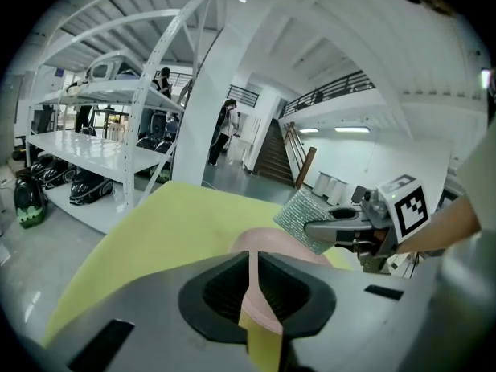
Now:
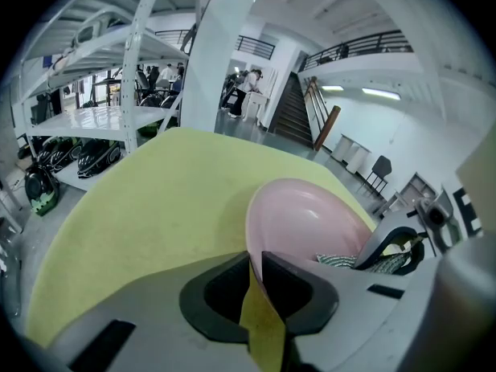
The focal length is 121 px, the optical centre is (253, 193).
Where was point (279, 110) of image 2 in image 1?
[262, 154]
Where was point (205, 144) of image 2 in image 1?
[198, 199]
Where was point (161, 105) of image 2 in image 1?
[156, 149]
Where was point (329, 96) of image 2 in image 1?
[306, 138]
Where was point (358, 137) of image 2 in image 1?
[335, 172]
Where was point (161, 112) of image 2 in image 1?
[157, 158]
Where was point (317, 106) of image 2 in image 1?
[296, 148]
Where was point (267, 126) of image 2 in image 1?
[251, 169]
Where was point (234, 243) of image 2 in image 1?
hidden
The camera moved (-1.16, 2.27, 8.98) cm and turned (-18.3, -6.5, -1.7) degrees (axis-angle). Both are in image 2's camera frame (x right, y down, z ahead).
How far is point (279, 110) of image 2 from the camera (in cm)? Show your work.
Match in image 1: (262, 154)
Lens distortion: too large to triangulate
Depth ≈ 239.2 cm
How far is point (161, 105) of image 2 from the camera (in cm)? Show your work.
Match in image 1: (156, 149)
Lens distortion: too large to triangulate
Depth ≈ 74.3 cm
